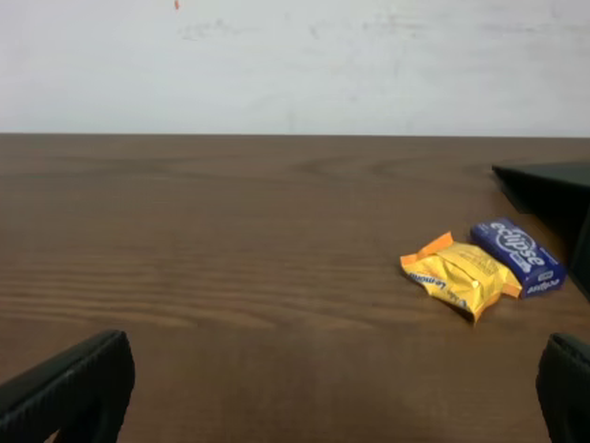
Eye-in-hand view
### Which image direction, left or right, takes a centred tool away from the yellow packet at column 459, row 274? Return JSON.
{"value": "left"}

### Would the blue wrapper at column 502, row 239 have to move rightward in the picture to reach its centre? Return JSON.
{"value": "no"}

